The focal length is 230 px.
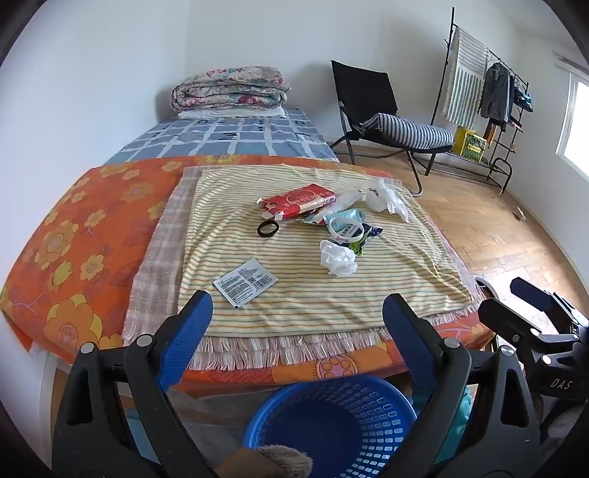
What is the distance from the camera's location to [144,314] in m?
0.253

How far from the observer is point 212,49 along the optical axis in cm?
129.3

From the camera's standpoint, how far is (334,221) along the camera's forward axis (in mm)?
441

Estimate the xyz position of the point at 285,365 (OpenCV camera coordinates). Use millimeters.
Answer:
(-12, 163, 242)

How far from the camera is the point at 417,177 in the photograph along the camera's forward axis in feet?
4.518

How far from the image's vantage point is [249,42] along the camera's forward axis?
1.309 meters

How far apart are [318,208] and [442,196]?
1.439 metres

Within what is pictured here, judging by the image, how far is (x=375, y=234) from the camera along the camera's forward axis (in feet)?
1.353

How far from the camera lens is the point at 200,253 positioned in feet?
1.133

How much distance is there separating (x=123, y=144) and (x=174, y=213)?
33.02 inches

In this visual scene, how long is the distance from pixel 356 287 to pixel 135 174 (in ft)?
2.242

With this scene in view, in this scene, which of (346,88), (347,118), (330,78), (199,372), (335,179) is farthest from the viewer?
(330,78)

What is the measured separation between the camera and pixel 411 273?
371 millimetres

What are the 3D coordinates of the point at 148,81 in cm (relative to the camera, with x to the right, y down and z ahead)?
(-86.4, -88.5, 89.5)

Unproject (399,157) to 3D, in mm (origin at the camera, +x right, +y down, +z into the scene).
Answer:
(992, -717, 1927)

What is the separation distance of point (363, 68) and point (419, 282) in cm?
189.8

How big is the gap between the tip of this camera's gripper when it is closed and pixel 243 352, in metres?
0.176

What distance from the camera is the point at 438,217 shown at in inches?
46.60

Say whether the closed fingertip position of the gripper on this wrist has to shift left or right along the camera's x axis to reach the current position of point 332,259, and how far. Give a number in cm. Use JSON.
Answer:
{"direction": "right", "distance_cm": 5.6}

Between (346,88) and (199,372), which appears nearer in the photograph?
(199,372)

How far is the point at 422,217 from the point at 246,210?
1.474ft

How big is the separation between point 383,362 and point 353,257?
0.566 ft

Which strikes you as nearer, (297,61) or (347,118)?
(347,118)

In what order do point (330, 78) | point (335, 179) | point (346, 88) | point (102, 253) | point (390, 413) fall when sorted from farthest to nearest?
point (330, 78)
point (346, 88)
point (335, 179)
point (102, 253)
point (390, 413)

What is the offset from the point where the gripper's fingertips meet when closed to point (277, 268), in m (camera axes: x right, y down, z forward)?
(-0.028, 0.022, 0.218)

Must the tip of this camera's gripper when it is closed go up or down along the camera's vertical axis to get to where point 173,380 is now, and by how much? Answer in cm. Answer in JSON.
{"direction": "down", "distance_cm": 2.2}

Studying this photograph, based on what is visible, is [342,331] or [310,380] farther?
[342,331]
